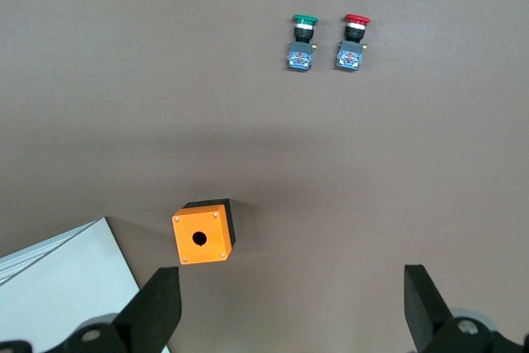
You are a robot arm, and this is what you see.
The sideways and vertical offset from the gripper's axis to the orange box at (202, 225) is 15.7 cm to the left and 12.2 cm down.
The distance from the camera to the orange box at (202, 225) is 56.5 cm.
